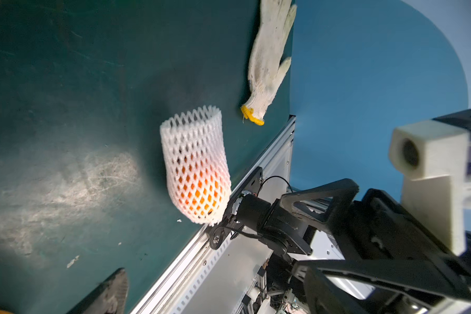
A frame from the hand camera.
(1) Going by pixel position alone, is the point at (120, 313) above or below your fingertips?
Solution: Below.
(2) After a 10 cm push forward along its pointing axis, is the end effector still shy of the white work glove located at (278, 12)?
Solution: Yes.
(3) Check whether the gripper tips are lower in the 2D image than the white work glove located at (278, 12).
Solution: Yes.
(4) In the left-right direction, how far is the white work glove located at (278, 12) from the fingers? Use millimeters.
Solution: Right 99 mm.
